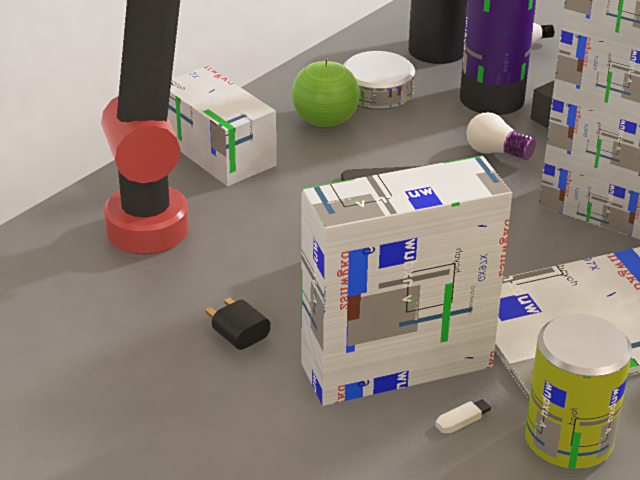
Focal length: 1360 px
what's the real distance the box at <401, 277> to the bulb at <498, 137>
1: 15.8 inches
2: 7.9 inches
1
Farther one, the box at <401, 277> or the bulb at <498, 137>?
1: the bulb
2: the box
1
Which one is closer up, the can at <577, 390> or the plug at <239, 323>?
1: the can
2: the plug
1
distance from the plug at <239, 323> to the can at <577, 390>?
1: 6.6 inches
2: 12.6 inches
2
